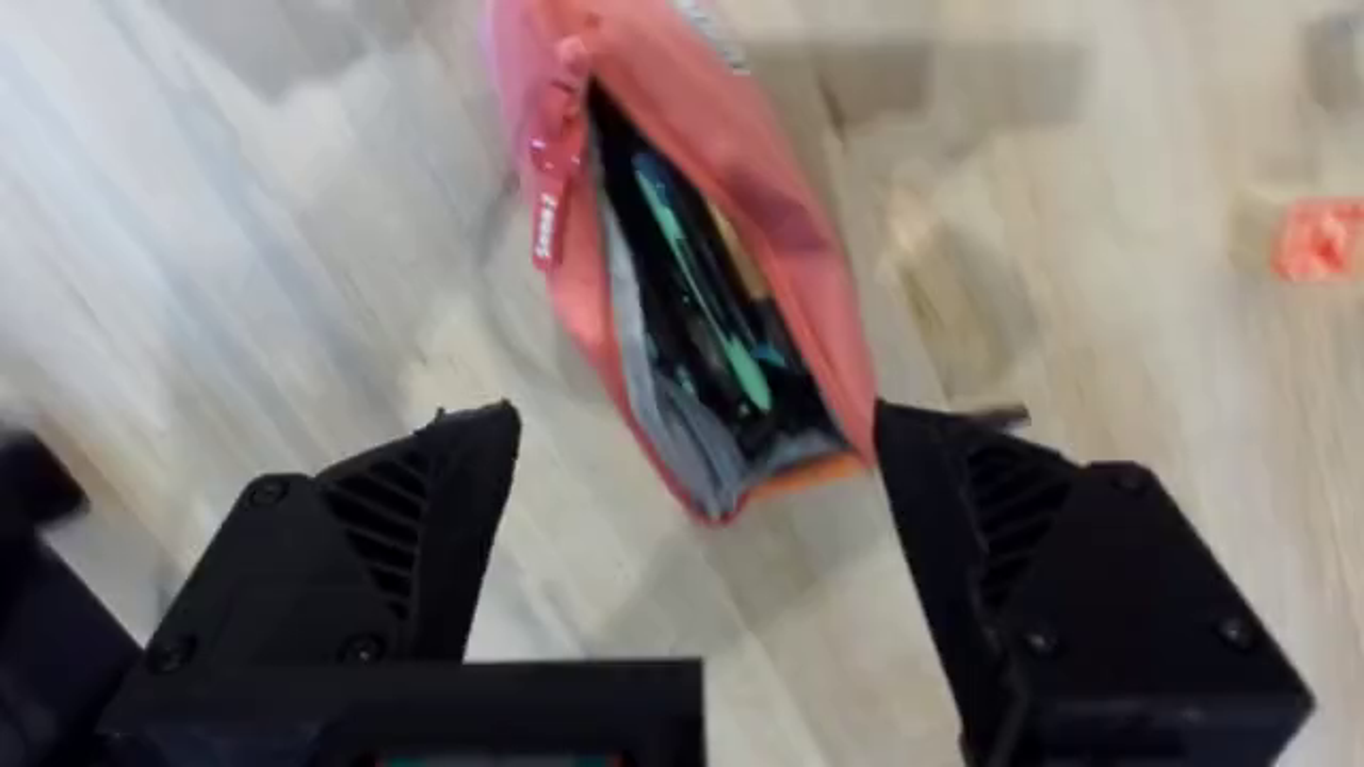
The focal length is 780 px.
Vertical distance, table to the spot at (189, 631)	0.265 meters.
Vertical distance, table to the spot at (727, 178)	0.086 meters.
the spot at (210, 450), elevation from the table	0.000 meters.
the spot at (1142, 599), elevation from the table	0.258 meters.
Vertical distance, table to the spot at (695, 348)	0.029 meters.
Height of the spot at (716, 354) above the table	0.030 meters.
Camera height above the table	0.333 meters.
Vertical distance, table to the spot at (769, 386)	0.032 meters.
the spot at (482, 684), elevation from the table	0.273 meters.
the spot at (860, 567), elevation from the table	0.000 meters.
